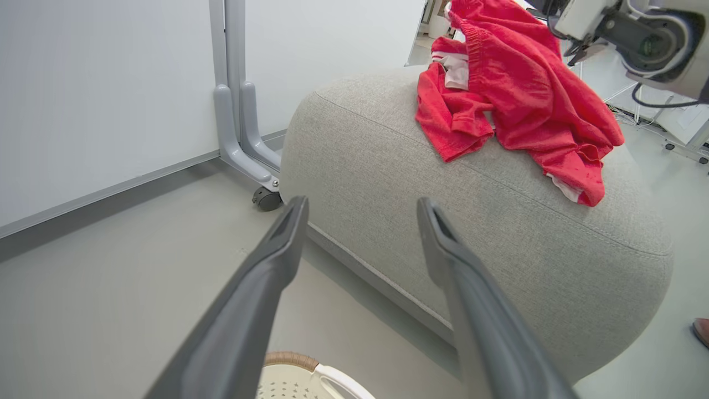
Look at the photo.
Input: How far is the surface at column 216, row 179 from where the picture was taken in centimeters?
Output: 68.8 cm, roughly.
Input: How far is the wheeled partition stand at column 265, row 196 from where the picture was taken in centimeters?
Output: 62.0 cm, roughly.
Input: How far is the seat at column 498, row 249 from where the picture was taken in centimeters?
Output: 30.1 cm, roughly.
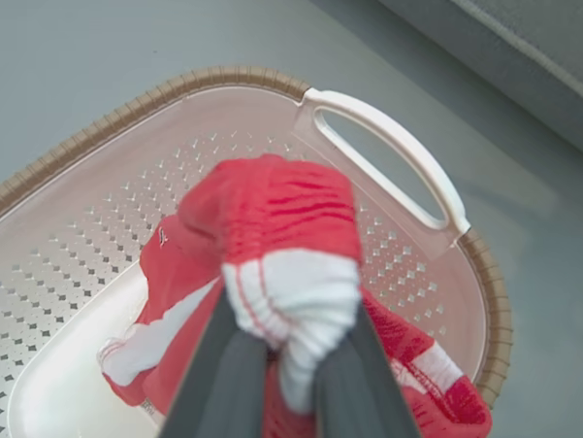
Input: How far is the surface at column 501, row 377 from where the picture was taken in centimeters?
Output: 23.0 cm, roughly.
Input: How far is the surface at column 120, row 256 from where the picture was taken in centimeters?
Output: 32.5 cm, roughly.
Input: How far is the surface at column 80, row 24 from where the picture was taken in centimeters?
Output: 44.3 cm, roughly.
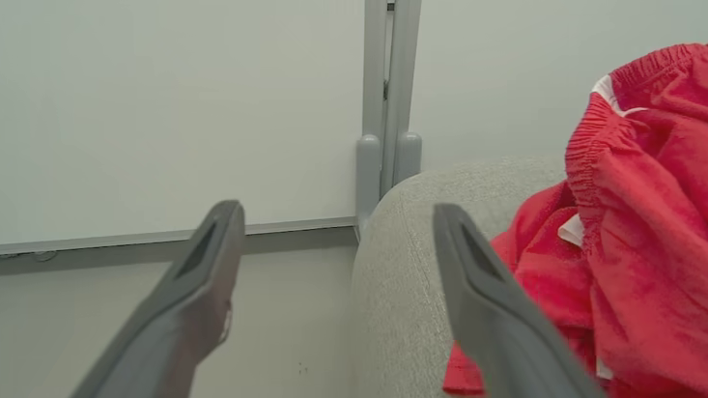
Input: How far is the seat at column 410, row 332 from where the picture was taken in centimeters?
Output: 33.3 cm, roughly.
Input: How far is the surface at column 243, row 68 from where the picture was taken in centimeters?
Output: 66.7 cm, roughly.
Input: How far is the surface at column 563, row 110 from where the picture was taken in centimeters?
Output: 79.3 cm, roughly.
